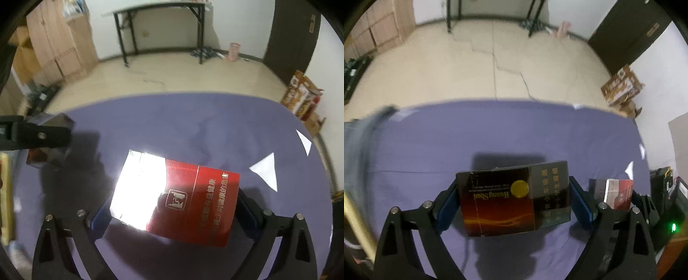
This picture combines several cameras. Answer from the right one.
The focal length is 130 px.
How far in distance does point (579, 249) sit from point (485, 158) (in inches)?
7.41

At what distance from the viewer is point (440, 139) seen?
0.455 feet

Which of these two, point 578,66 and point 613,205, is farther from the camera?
point 578,66

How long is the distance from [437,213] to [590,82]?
1410mm

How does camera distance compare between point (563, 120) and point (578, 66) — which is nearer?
point (563, 120)

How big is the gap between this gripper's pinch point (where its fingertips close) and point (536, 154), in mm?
51

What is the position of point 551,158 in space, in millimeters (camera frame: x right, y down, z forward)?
(49, 18, 169)

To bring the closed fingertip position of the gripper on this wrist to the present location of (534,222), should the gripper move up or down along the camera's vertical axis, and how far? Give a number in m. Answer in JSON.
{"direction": "down", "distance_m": 0.025}

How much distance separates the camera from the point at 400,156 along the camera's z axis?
119 millimetres

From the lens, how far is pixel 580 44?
4.220 ft

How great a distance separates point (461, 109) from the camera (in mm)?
154

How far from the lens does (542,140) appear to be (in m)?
0.171

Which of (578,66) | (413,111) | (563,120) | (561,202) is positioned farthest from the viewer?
(578,66)

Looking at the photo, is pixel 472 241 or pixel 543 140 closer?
pixel 472 241

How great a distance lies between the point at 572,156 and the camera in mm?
178

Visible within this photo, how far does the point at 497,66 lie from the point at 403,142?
837 millimetres

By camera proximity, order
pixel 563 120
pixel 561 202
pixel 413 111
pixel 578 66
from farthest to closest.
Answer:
pixel 578 66 → pixel 563 120 → pixel 413 111 → pixel 561 202

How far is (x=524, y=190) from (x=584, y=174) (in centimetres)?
13.1

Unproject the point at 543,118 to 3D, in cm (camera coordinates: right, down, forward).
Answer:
(4.2, -3.8, 18.0)

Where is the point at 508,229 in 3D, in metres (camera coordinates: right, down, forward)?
(-0.004, 0.066, 0.088)

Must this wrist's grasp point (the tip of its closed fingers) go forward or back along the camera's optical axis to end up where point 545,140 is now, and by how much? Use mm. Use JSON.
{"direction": "forward", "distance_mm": 42}

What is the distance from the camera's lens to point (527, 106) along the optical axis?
0.179 metres

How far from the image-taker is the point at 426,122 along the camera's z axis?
13.8 centimetres

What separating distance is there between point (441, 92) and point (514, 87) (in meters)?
0.440

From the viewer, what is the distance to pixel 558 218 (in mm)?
91

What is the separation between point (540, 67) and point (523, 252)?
1070 mm

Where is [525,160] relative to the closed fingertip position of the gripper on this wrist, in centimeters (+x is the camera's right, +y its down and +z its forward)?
(1.5, -1.7, 2.9)
